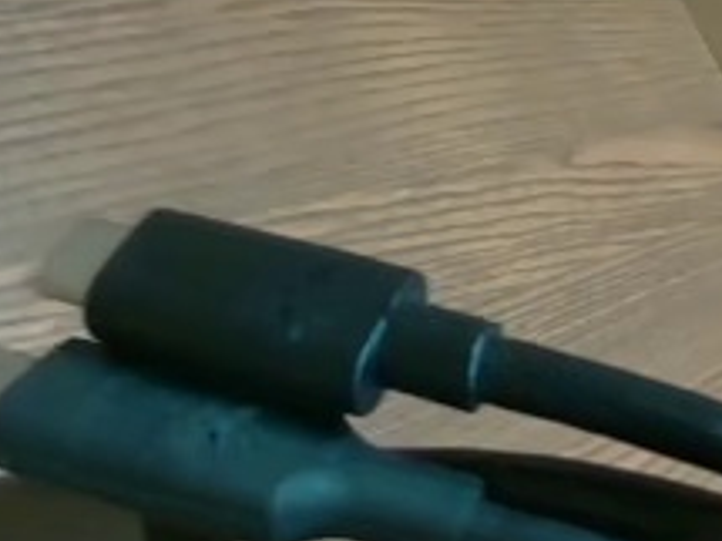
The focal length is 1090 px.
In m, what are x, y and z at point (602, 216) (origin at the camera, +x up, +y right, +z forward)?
(0.034, 0.154, 0.685)

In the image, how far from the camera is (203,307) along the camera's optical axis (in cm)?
8.2

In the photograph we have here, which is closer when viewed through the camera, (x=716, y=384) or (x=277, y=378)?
(x=277, y=378)

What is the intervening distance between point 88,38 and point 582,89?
0.352 m

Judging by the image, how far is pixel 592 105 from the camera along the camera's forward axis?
738 millimetres

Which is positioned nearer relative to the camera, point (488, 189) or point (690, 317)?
point (488, 189)

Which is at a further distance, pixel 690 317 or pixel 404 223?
pixel 690 317

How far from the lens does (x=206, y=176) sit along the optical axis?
0.517 meters

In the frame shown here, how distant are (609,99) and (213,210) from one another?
35.3cm

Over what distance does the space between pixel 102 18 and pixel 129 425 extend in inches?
18.38

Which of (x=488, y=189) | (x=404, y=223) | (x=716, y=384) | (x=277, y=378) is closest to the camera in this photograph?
(x=277, y=378)

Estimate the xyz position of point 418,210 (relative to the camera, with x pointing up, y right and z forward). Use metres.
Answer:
(0.032, 0.032, 0.589)

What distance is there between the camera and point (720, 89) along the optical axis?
2.810 feet

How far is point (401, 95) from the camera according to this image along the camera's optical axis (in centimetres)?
62.4

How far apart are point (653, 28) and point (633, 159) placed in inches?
6.08

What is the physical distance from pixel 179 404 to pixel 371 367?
15 mm

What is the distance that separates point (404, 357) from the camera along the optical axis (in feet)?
0.258

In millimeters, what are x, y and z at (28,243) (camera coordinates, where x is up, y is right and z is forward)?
(10, -129, 449)

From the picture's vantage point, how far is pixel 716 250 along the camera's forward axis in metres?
0.748

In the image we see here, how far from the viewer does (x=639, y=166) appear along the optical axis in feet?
2.421

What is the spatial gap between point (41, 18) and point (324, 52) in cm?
15.5

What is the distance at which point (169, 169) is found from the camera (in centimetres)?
50.5

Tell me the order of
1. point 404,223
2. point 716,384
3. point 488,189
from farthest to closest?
point 716,384 → point 488,189 → point 404,223
